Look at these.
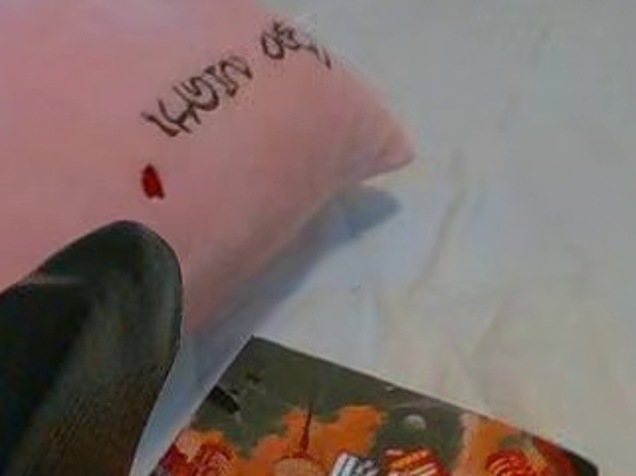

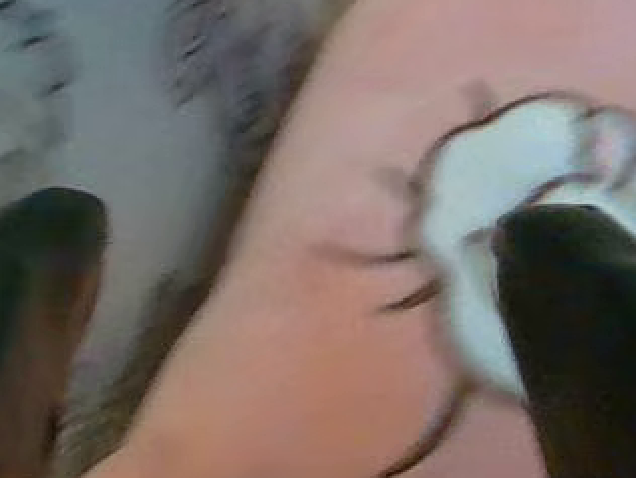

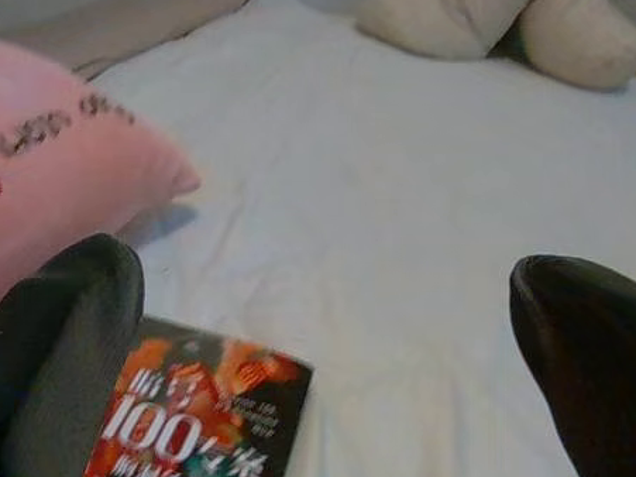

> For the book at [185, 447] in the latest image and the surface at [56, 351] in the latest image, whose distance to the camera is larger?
book at [185, 447] in the latest image
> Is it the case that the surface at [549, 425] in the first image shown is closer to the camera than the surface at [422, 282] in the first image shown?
yes
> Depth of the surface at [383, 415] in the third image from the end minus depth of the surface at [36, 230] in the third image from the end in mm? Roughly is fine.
88
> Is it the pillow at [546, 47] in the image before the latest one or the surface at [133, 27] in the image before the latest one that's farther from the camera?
pillow at [546, 47] in the image before the latest one
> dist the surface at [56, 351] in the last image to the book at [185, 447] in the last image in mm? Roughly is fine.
236
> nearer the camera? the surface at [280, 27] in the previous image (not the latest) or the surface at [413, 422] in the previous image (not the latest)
surface at [413, 422] in the previous image (not the latest)
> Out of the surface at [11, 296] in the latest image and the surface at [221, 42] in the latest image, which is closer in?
surface at [11, 296] in the latest image
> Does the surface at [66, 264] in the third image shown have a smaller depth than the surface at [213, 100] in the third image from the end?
yes
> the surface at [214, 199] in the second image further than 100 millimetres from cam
yes
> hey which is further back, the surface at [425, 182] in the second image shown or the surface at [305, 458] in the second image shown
surface at [425, 182] in the second image shown
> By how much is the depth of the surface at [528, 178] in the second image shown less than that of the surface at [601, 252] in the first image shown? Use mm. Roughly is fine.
247
